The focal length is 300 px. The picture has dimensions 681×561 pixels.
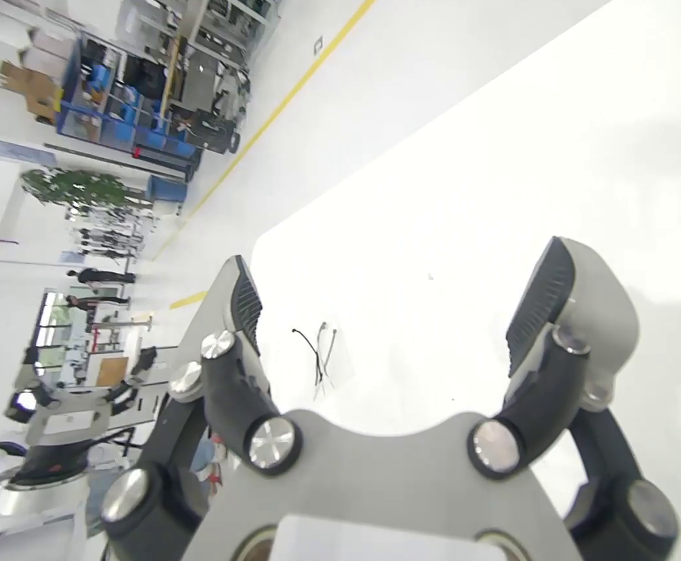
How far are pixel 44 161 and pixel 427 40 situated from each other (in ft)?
17.708

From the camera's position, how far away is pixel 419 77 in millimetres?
1222

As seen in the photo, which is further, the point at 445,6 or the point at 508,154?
the point at 445,6

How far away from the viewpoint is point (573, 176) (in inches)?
7.42

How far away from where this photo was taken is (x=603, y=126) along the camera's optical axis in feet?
0.563

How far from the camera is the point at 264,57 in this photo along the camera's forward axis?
3.116 meters

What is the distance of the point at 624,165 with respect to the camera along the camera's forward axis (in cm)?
16.3

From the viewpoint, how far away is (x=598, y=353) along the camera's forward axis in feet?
0.221

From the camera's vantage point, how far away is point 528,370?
0.070 meters

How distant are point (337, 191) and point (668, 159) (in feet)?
1.273

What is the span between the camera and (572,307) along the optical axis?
6.9 cm

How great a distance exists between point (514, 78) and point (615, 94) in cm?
8.9

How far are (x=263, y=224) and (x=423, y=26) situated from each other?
1.869 m

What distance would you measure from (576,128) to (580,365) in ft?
0.736

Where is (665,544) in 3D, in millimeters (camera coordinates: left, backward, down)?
(-61, -53, 49)

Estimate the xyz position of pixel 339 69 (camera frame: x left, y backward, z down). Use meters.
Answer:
(0.004, -1.819, -1.439)

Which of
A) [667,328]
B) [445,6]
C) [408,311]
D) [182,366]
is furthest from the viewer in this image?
[445,6]

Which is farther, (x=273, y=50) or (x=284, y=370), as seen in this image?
(x=273, y=50)

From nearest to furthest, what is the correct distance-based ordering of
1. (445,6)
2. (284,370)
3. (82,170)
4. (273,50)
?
(284,370)
(445,6)
(273,50)
(82,170)

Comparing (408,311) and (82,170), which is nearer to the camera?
(408,311)

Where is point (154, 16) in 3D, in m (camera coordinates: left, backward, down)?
(1.954, -3.087, -2.835)

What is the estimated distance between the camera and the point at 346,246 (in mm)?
430

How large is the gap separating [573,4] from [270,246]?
1.171m
